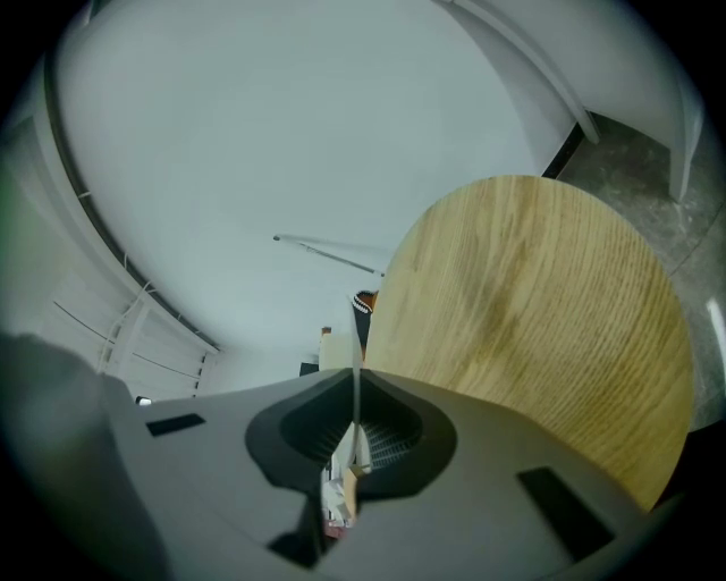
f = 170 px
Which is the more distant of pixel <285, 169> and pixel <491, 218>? pixel <285, 169>
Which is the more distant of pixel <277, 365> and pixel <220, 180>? pixel <277, 365>
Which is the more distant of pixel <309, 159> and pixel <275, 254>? pixel <275, 254>
